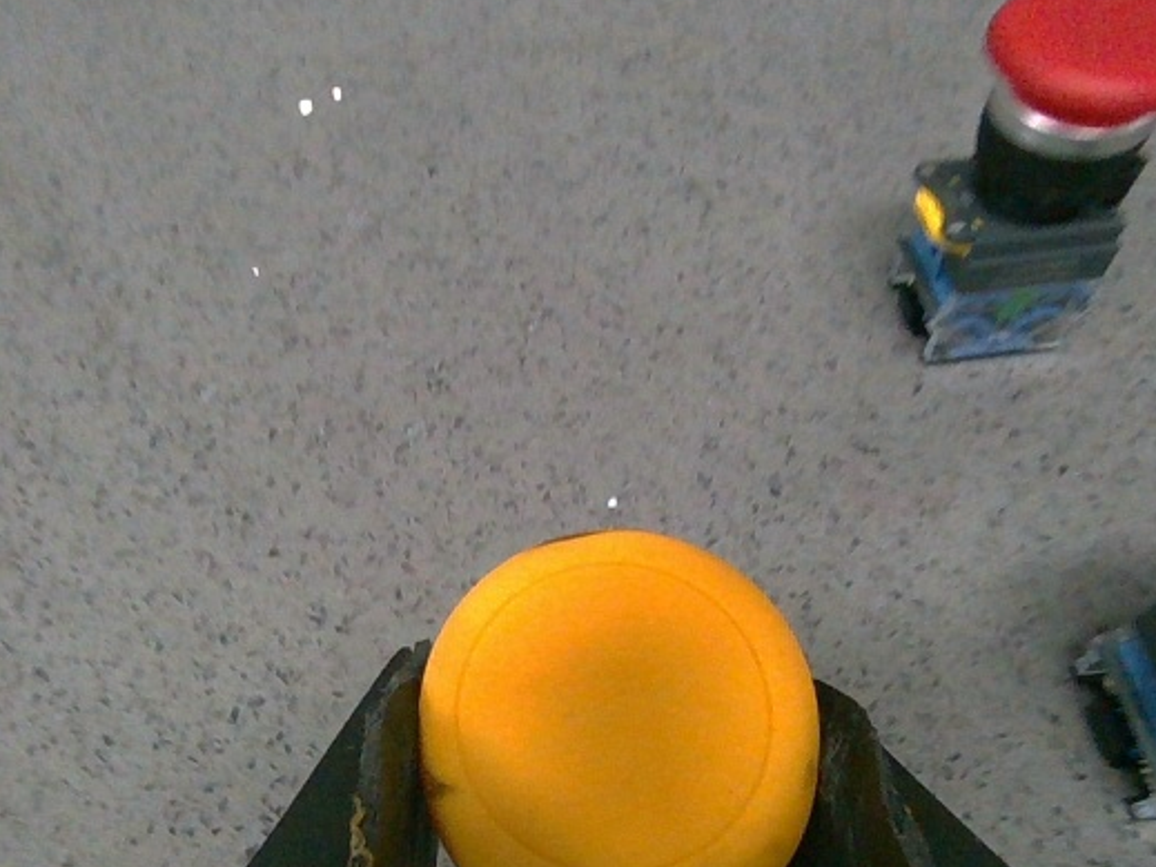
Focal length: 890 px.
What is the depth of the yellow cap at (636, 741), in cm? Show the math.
True size ≈ 3.5 cm
Edges: (422, 741), (816, 741)
Size in pixels = 816 − 422 = 394 px
Distance from the camera = focal length × true size / size in pixels = 890 × 3.5 / 394 = 7.9 cm
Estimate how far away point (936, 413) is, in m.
0.206
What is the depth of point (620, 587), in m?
0.087
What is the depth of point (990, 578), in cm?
18.3
